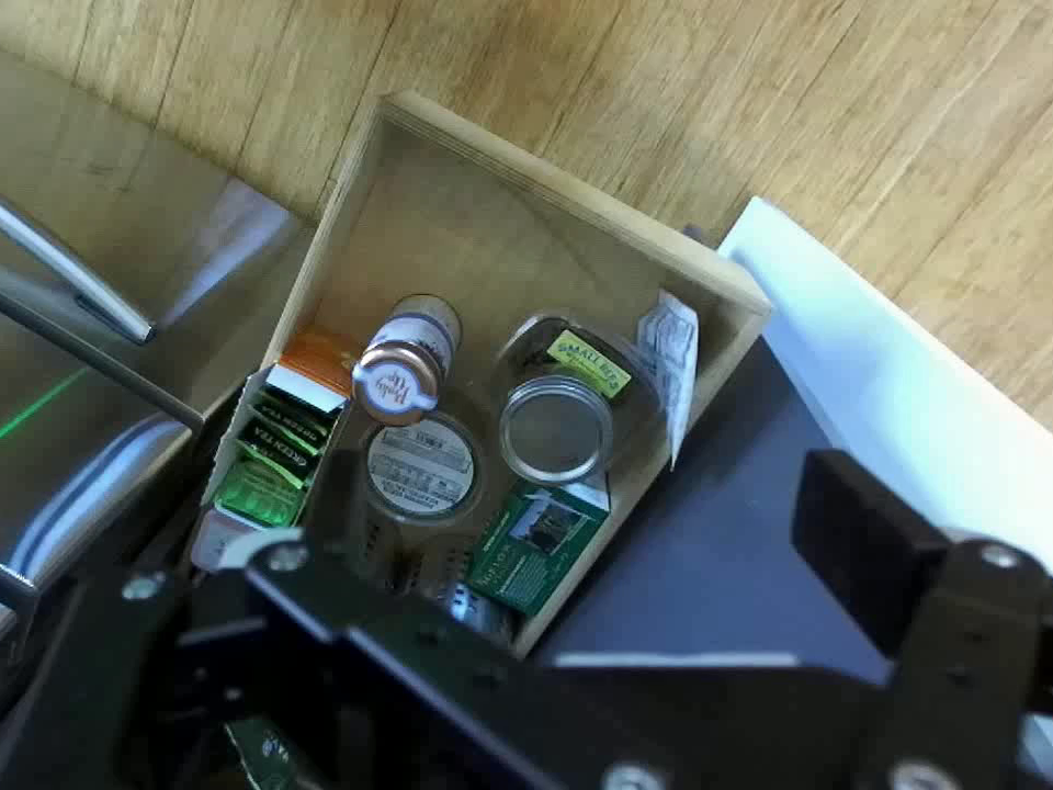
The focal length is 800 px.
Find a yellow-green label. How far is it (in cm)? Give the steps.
Pixel: (574, 352)
Edge pixels: (556, 340), (621, 388)
Span in pixels = sqrt((621 - 556)^2 + (388 - 340)^2) = 81 px
Real span: about 6.6 cm
Depth = focal length * real span / span in pixels = 800 * 6.6 / 81 = 65.2 cm
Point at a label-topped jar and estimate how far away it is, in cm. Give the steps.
Pixel: (407, 358)
Edge pixels: (373, 337), (443, 380)
Span in pixels = sqrt((443 - 373)^2 + (380 - 337)^2) = 82 px
Real span: about 6.3 cm
Depth = focal length * real span / span in pixels = 800 * 6.3 / 82 = 61.5 cm
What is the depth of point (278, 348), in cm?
65.5
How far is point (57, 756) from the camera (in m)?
0.08
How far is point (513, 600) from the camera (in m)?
0.73
